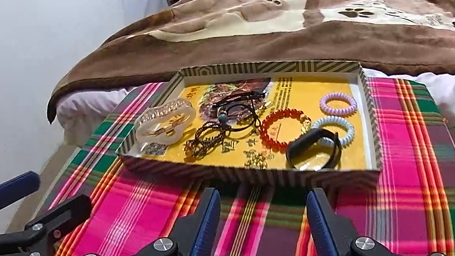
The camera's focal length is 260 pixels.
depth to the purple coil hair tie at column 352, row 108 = 341 mm.
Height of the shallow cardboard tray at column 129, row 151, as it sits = 32 mm.
